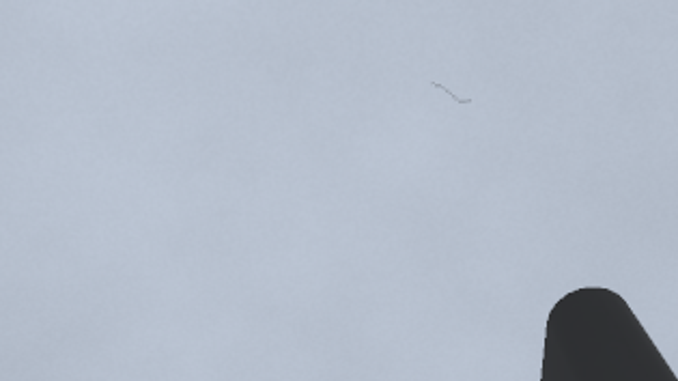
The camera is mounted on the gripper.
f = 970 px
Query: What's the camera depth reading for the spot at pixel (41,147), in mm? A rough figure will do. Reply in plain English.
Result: 155 mm, roughly.
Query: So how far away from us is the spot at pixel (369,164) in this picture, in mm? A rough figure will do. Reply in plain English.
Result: Close to 159 mm.
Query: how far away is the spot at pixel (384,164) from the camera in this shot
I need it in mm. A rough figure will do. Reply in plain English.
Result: It's 159 mm away.
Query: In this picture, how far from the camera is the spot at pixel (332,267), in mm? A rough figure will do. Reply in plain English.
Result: Approximately 166 mm.
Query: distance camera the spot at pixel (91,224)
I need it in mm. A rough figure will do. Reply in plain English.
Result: Around 161 mm.
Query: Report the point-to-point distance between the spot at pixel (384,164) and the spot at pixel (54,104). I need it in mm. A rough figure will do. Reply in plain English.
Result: Close to 54 mm.
